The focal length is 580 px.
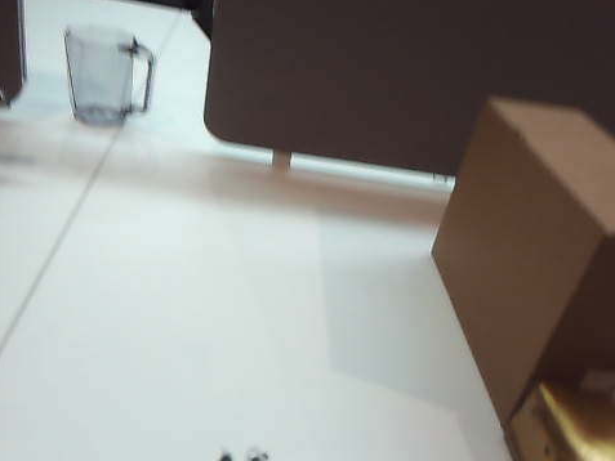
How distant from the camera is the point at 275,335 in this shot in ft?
1.507

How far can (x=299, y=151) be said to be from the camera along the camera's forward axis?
0.709 m

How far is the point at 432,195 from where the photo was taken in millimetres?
746

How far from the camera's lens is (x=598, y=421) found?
36.0cm

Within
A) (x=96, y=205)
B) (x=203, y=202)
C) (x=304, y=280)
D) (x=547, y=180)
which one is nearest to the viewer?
(x=547, y=180)

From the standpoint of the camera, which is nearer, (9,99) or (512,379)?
(512,379)

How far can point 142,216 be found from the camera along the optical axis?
0.567 m

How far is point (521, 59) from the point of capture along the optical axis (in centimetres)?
65.4

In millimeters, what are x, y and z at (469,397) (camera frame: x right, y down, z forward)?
(123, 127, 444)

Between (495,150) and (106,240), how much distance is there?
348 millimetres

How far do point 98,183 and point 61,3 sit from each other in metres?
0.729

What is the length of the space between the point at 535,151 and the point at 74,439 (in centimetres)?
36.5

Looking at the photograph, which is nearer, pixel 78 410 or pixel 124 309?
pixel 78 410

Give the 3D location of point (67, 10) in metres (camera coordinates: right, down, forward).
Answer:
(-0.455, -0.417, 1.118)

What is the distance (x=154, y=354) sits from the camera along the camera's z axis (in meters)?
0.415

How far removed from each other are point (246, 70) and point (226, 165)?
11.5 centimetres

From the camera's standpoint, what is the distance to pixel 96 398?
373mm

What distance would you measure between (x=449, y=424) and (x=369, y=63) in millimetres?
399

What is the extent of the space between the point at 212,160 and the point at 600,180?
1.438 ft

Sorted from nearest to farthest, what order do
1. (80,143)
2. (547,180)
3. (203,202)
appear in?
(547,180), (203,202), (80,143)

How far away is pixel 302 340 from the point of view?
0.461m

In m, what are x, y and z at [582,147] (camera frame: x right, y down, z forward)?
(0.210, -0.063, 0.456)

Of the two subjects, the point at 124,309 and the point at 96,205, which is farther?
the point at 96,205
